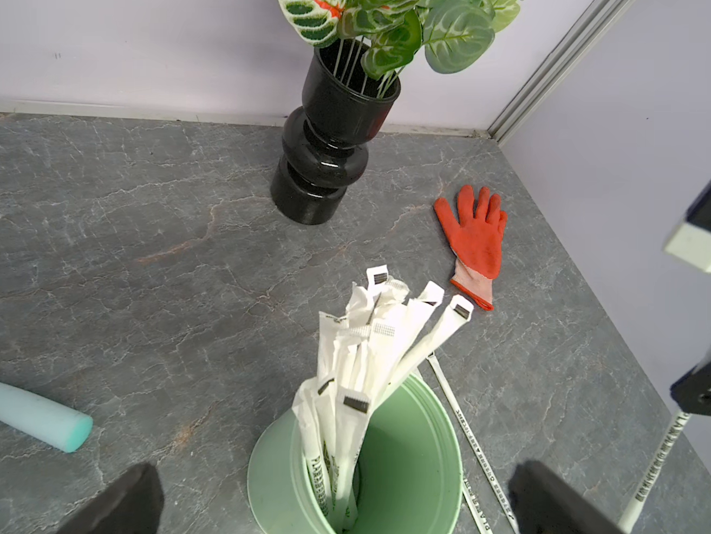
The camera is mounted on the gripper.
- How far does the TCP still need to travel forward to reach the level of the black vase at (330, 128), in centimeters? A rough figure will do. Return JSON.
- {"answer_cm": 31}
